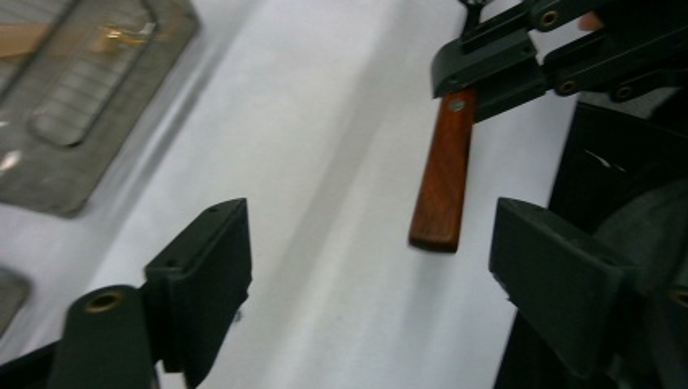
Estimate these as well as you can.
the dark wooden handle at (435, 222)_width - 1.4 centimetres
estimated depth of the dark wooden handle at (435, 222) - 11.7 centimetres
